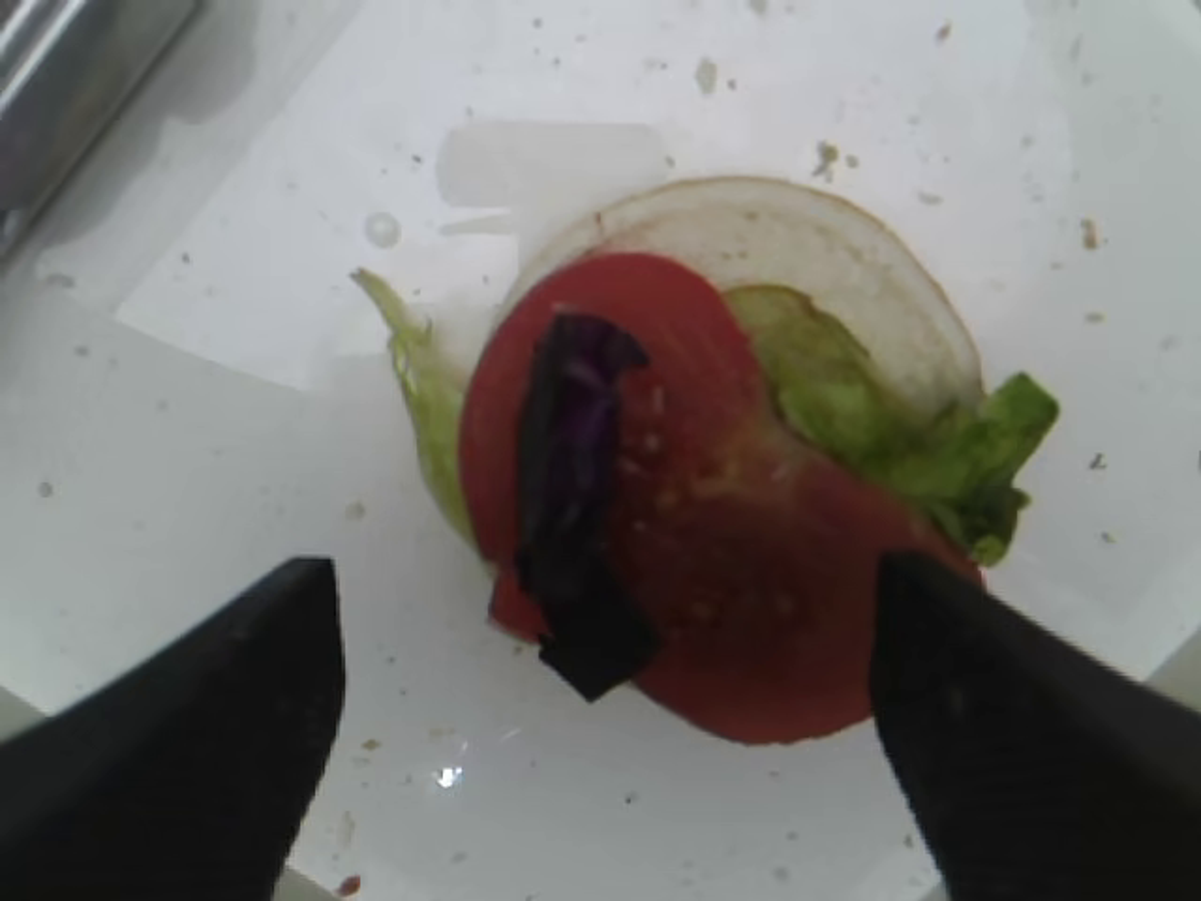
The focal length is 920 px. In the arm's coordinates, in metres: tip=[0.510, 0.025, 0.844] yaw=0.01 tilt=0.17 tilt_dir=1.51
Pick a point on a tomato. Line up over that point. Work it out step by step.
Tomato: at (704, 545)
Where the gripper would land: (606, 566)
Offset right in the image: about 0.016 m
Offset up in the image: about 0.003 m
Image right, in the arm's axes = (cos(yaw), sin(yaw)) = (cos(0.01), sin(0.01)) = (1.000, 0.010)
Image up, in the arm's axes = (-sin(yaw), cos(yaw)) = (-0.010, 1.000)
Move = offset right * image right + offset up * image up = 0.016 * (1.000, 0.010) + 0.003 * (-0.010, 1.000) = (0.016, 0.003) m
Goal = tip + move = (0.510, 0.025) + (0.016, 0.003) = (0.526, 0.028) m
Length of the move = sqrt(0.016^2 + 0.003^2) = 0.016 m
Lined up already (within 0.02 m)? 0.016 < 0.02, so yes
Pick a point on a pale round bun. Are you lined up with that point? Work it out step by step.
Pale round bun: at (854, 282)
Where the gripper would land: (606, 566)
Offset right in the image: about 0.040 m
Offset up in the image: about 0.042 m
Image right, in the arm's axes = (cos(yaw), sin(yaw)) = (cos(0.01), sin(0.01)) = (1.000, 0.010)
Image up, in the arm's axes = (-sin(yaw), cos(yaw)) = (-0.010, 1.000)
Move = offset right * image right + offset up * image up = 0.040 * (1.000, 0.010) + 0.042 * (-0.010, 1.000) = (0.040, 0.042) m
Goal = tip + move = (0.510, 0.025) + (0.040, 0.042) = (0.550, 0.067) m
Length of the move = sqrt(0.040^2 + 0.042^2) = 0.058 m
Lined up (within 0.02 m)? 0.058 >= 0.02, so no
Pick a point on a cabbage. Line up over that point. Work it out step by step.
Cabbage: at (577, 496)
Where the gripper would land: (606, 566)
Offset right in the image: about -0.004 m
Offset up in the image: about 0.013 m
Image right, in the arm's axes = (cos(yaw), sin(yaw)) = (cos(0.01), sin(0.01)) = (1.000, 0.010)
Image up, in the arm's axes = (-sin(yaw), cos(yaw)) = (-0.010, 1.000)
Move = offset right * image right + offset up * image up = -0.004 * (1.000, 0.010) + 0.013 * (-0.010, 1.000) = (-0.004, 0.013) m
Goal = tip + move = (0.510, 0.025) + (-0.004, 0.013) = (0.506, 0.038) m
Length of the move = sqrt((-0.004)^2 + 0.013^2) = 0.014 m
Lined up already (within 0.02 m)? 0.014 < 0.02, so yes
